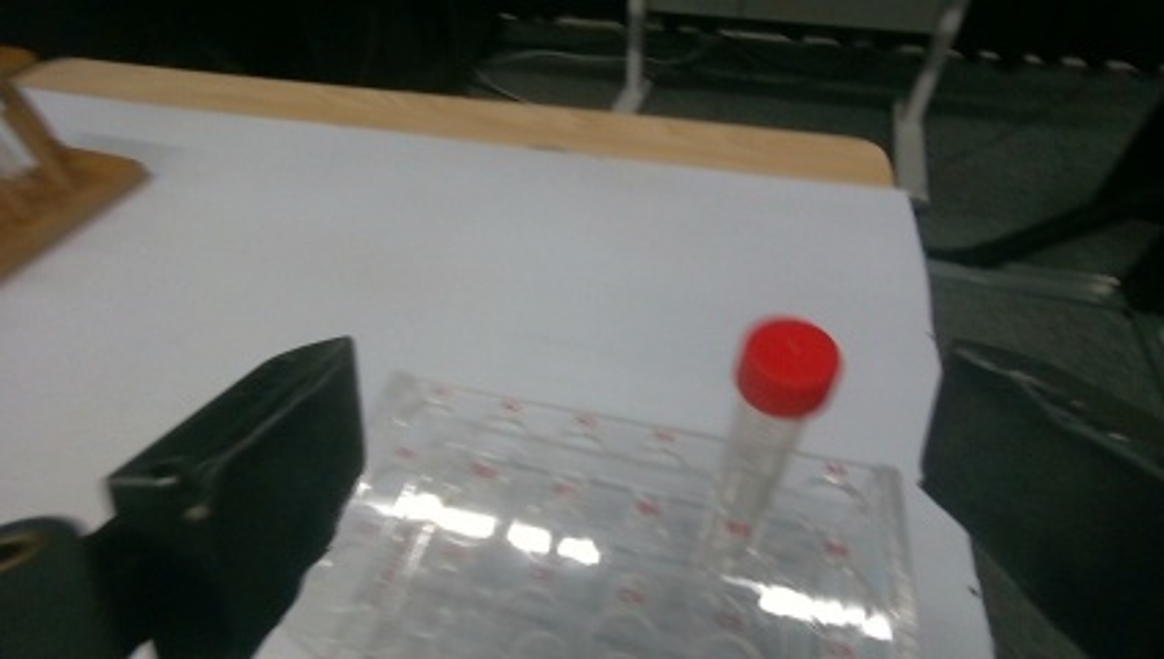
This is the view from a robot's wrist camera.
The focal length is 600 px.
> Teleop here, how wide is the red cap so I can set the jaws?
About 0.018 m
